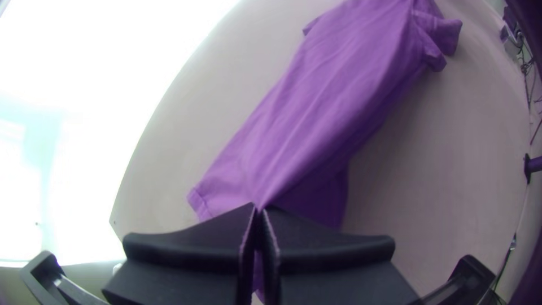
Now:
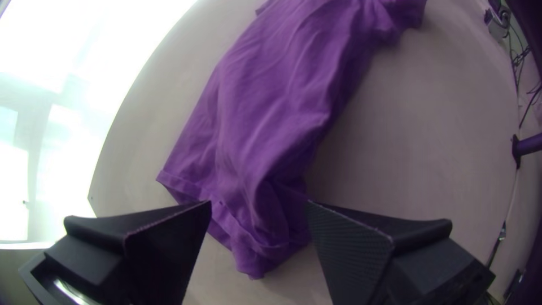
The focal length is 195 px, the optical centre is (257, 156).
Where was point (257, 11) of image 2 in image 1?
[304, 31]
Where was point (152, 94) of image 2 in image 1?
[187, 116]
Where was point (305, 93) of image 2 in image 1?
moved
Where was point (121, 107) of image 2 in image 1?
[146, 127]
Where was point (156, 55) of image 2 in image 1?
[186, 70]
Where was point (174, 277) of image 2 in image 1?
on the gripper
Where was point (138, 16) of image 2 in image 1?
[160, 25]
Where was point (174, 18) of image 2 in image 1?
[202, 29]
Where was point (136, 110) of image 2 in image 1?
[167, 132]
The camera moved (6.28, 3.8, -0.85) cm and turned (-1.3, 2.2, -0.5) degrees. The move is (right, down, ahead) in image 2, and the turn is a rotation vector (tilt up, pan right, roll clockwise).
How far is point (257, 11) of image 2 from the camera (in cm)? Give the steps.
Match in image 1: (304, 31)
Lens distortion: too large to triangulate
Depth ≈ 25.2 cm
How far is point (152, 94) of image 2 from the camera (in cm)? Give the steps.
Match in image 1: (187, 116)
Lens distortion: too large to triangulate
Depth ≈ 30.4 cm
